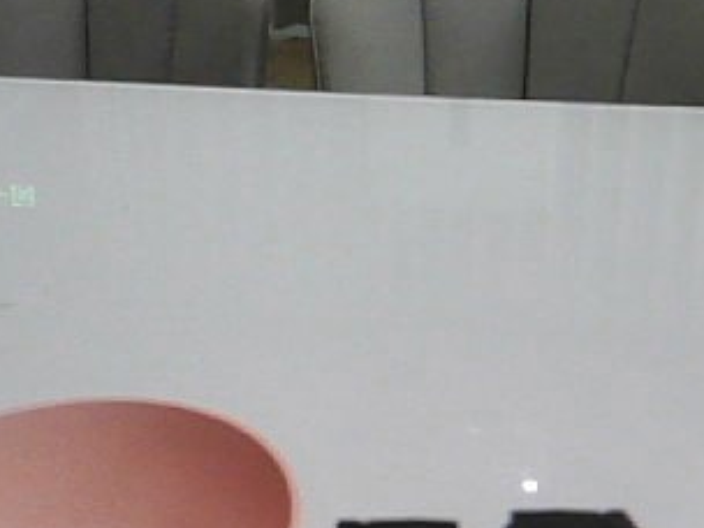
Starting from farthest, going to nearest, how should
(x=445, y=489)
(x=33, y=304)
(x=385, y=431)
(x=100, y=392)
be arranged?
(x=33, y=304) → (x=100, y=392) → (x=385, y=431) → (x=445, y=489)

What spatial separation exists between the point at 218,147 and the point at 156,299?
0.236m

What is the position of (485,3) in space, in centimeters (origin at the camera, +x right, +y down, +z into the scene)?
(15.2, -29.6, 129.5)

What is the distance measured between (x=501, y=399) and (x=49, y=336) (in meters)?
0.217

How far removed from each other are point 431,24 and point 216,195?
25.26 inches

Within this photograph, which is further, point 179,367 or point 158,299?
point 158,299

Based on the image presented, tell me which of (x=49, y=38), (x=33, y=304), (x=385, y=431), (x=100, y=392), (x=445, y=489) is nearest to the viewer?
(x=445, y=489)

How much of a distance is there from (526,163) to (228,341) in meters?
0.306

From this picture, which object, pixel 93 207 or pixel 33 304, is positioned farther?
pixel 93 207

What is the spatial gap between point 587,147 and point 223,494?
49.5cm

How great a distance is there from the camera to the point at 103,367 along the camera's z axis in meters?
0.529

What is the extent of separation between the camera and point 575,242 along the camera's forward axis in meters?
0.651

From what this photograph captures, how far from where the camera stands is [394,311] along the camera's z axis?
57.5 cm

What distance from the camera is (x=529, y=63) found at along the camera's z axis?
131.2 cm

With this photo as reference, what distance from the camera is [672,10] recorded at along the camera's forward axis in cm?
120.0

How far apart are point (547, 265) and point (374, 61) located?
26.89 inches

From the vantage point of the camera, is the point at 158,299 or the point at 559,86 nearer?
the point at 158,299

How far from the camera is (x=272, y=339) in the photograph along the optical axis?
54.9 centimetres

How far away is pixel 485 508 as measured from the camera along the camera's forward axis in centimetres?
42.5

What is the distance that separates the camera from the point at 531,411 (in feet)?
1.600

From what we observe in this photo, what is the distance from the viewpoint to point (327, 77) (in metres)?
1.244

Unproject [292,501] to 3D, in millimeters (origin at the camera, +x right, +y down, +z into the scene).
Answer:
(-18, 71, 343)

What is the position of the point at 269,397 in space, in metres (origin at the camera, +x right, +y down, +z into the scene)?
(-0.036, 0.058, 0.502)
